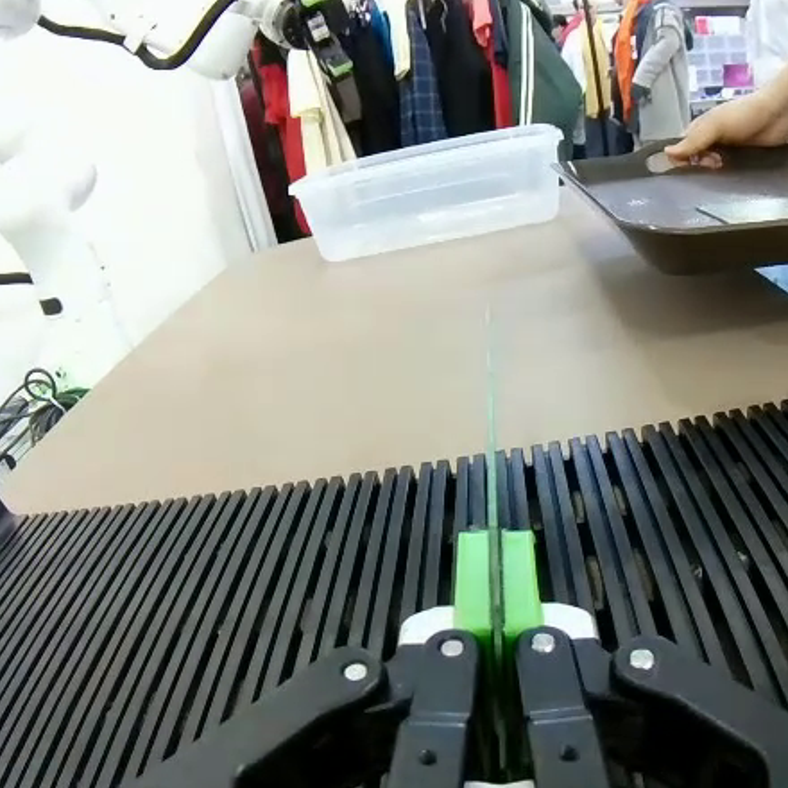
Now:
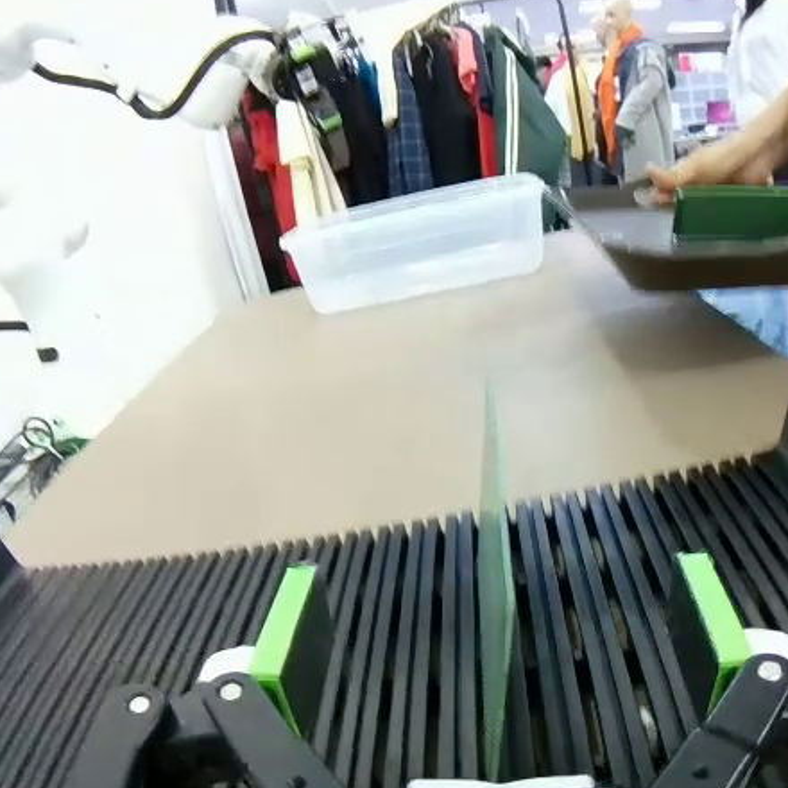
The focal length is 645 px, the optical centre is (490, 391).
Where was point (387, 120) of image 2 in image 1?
[400, 74]
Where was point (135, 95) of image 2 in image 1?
[142, 45]
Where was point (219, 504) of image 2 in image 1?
[219, 448]
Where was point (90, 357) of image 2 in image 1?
[94, 308]
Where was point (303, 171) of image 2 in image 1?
[314, 123]
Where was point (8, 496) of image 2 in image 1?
[9, 450]
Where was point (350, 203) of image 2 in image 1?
[360, 153]
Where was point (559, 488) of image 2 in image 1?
[578, 432]
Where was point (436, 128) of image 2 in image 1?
[449, 82]
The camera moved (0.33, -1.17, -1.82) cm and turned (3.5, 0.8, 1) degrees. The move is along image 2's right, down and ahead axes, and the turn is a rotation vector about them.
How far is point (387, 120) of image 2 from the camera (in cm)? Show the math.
Match in image 1: (400, 74)
Lens distortion: too large to triangulate
Depth ≈ 178.3 cm
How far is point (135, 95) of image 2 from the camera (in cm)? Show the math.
Match in image 1: (142, 45)
Lens distortion: too large to triangulate
Depth ≈ 78.6 cm
